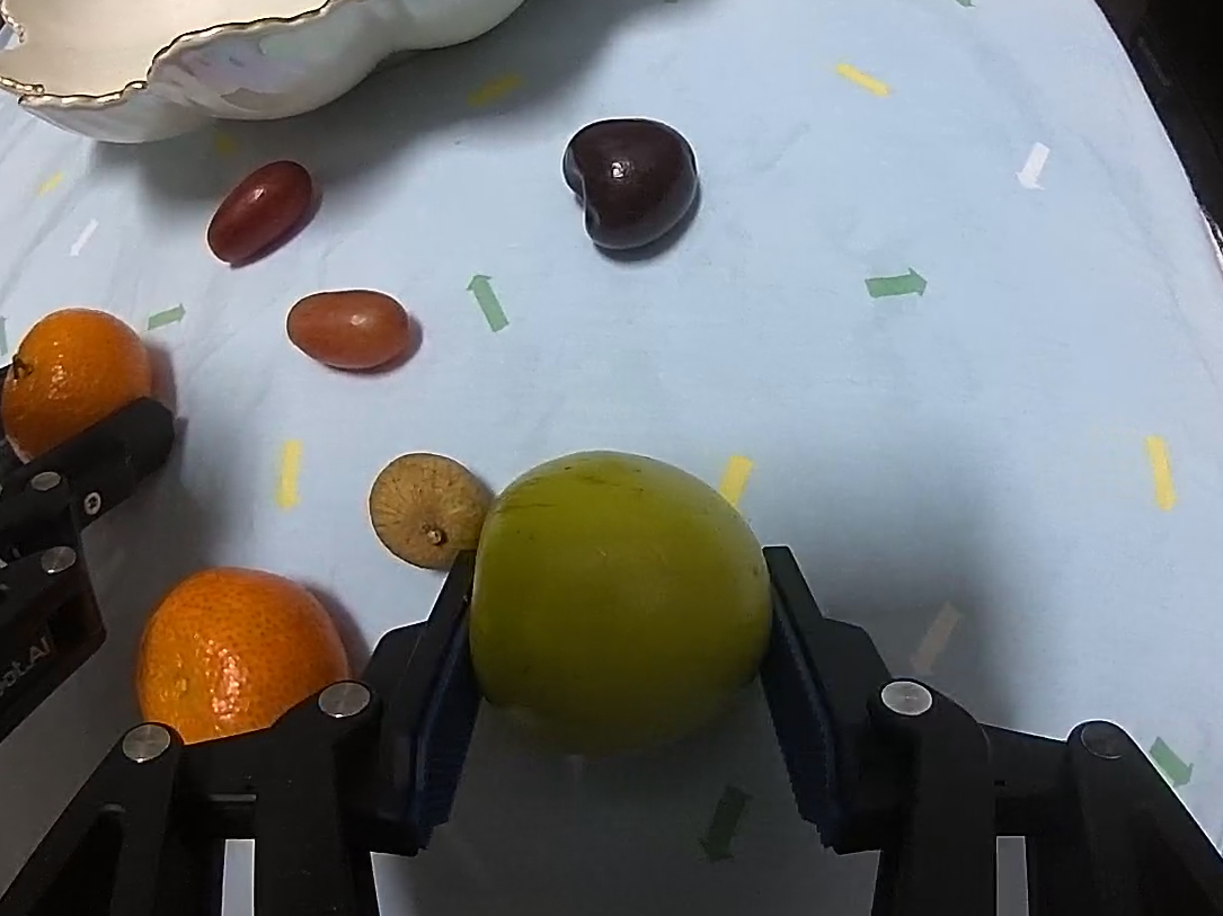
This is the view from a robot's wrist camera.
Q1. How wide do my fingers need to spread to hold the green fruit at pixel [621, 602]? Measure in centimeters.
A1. Close to 4.1 cm.

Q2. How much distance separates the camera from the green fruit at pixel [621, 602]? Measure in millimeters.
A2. 85 mm or so.

